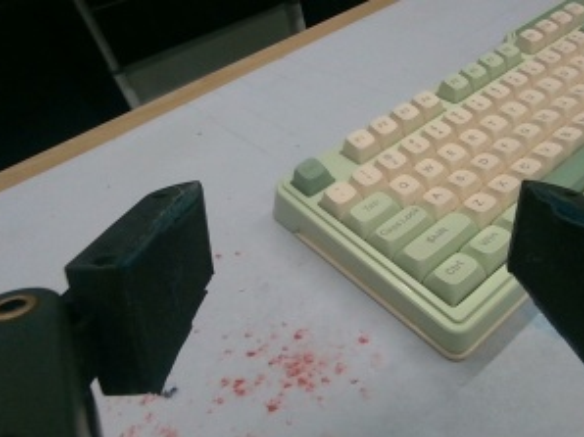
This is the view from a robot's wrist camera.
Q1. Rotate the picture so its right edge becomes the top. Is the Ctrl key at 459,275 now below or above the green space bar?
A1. below

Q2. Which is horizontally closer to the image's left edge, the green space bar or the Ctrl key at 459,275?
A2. the Ctrl key

